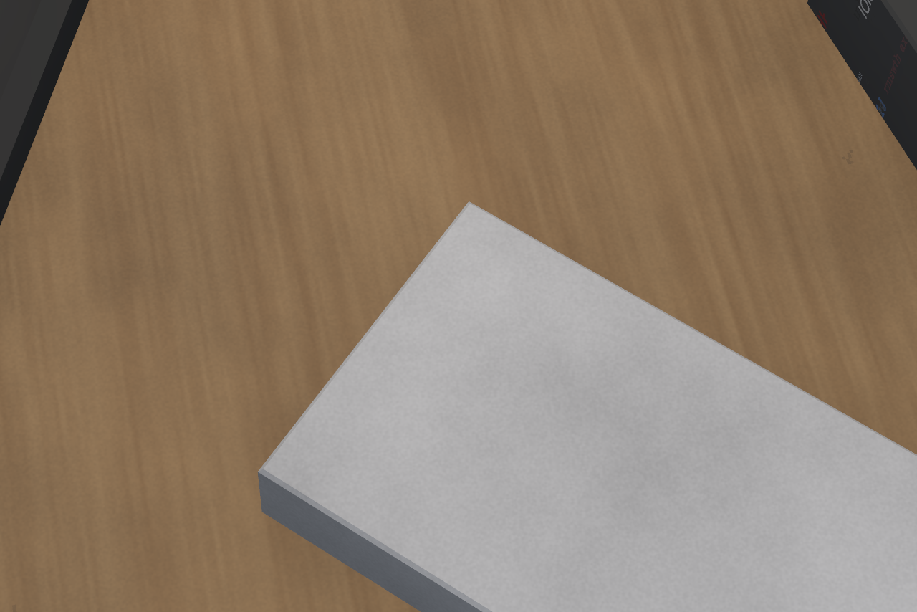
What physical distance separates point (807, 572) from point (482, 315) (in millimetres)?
83

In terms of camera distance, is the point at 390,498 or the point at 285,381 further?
the point at 285,381

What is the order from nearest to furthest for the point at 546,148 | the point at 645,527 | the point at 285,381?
the point at 645,527, the point at 285,381, the point at 546,148

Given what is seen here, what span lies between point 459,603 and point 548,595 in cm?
1.7

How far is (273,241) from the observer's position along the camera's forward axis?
44.4cm

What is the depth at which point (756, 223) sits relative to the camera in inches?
17.76

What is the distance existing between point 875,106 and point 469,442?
0.137 meters

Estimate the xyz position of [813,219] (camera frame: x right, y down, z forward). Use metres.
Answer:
(0.079, -0.019, 0.452)

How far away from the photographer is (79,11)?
46.9 centimetres

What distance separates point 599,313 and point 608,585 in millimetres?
59

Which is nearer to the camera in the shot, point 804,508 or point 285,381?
point 804,508

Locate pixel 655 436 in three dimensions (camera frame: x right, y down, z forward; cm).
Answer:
(3.9, 2.6, 40.1)

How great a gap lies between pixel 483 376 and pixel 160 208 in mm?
89

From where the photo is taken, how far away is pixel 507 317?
413 mm

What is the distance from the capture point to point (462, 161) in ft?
1.497

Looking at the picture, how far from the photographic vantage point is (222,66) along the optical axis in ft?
1.532

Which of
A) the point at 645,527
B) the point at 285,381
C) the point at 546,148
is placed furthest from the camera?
the point at 546,148

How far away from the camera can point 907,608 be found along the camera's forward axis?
38.4cm

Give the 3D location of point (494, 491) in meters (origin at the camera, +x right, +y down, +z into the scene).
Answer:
(0.007, 0.036, 0.393)

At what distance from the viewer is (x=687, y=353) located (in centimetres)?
41.0

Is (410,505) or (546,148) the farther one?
(546,148)

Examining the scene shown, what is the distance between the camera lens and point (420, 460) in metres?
0.396

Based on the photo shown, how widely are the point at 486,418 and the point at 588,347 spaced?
27 millimetres
